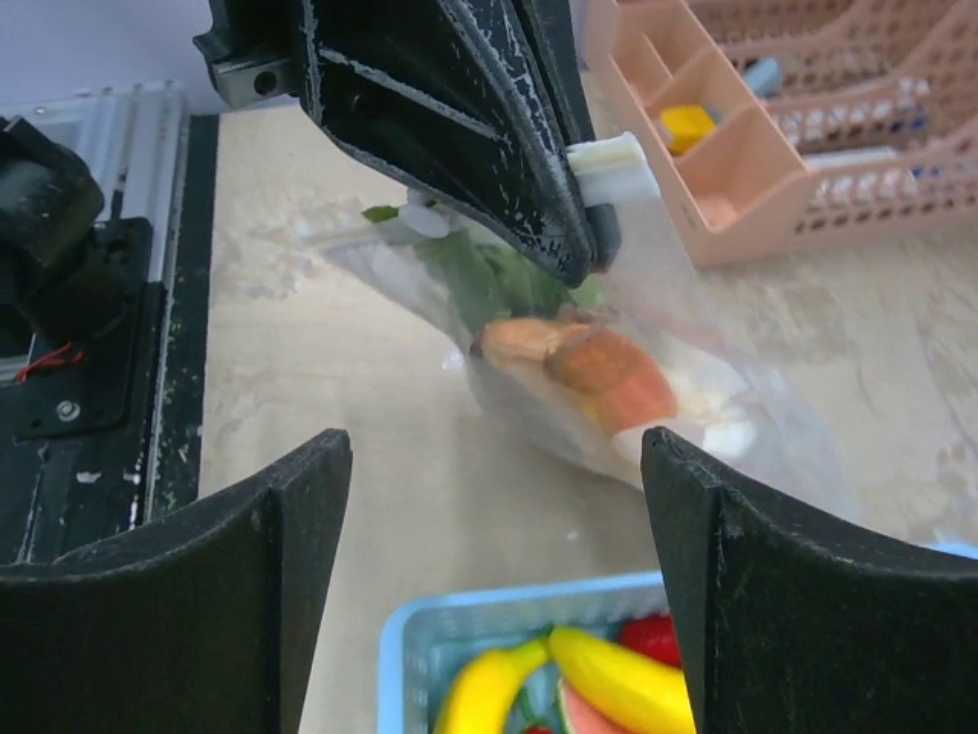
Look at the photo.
Centering the tool tip on the watermelon slice calls for a sideways translation of 0.039 meters right.
Right now, the yellow banana near (483, 691) is 0.205 meters from the gripper tips.
